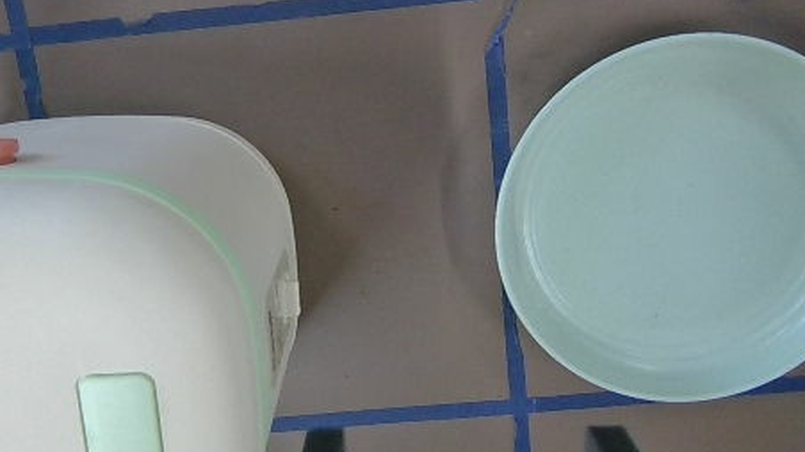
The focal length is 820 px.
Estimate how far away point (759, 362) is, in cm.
44.5
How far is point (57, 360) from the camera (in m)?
0.27
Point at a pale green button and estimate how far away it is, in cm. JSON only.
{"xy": [116, 403], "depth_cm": 27.4}
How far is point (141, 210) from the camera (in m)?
0.28
